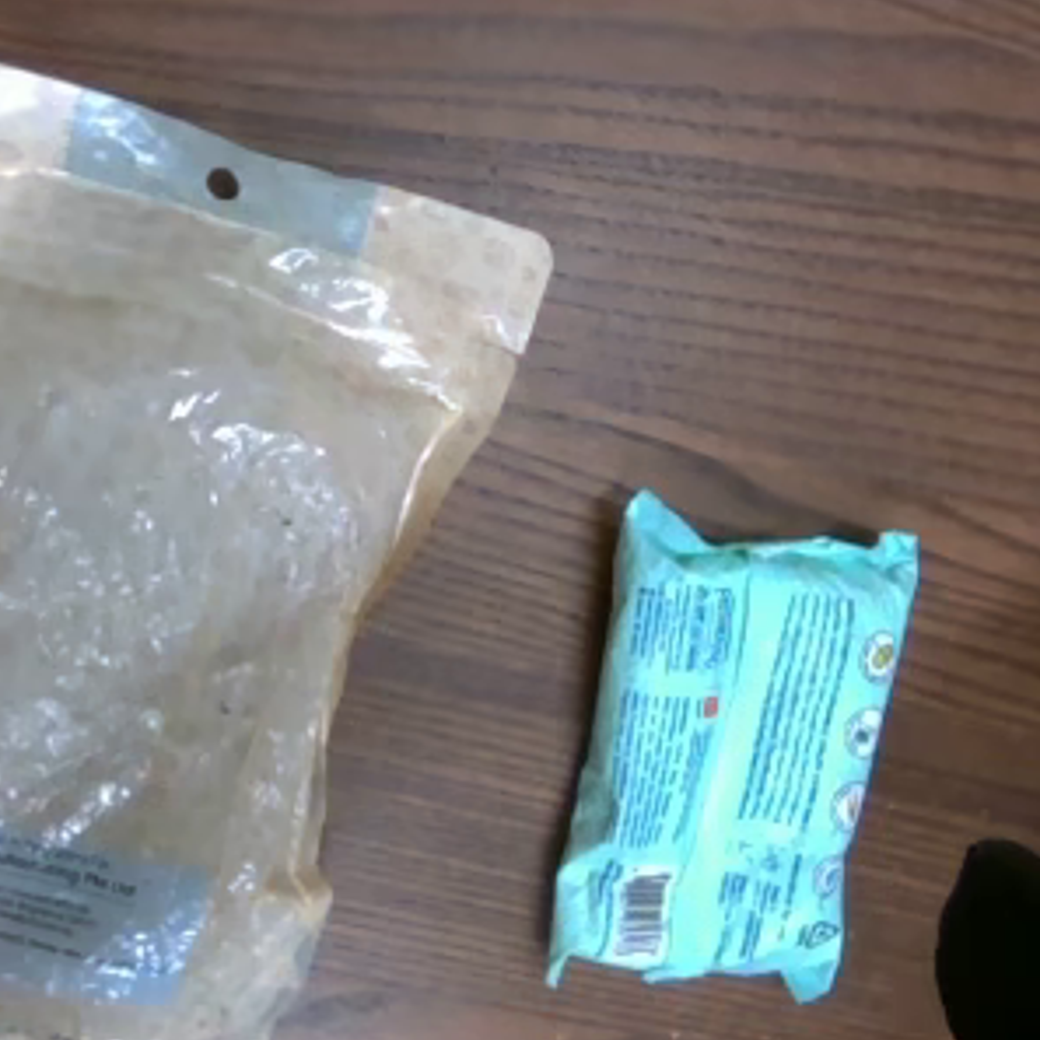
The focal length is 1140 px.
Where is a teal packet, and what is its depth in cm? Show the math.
Pixel: (758, 625)
Edges: (692, 975), (771, 545)
Span in pixels = √((771 − 692)² + (975 − 545)²) = 437 px
Physical span ≈ 11.5 cm
Distance = focal length × physical span ÷ span in pixels = 1140 × 11.5 ÷ 437 = 30.0 cm
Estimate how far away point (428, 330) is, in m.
0.264
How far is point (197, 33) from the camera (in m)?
0.275
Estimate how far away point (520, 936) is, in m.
0.304
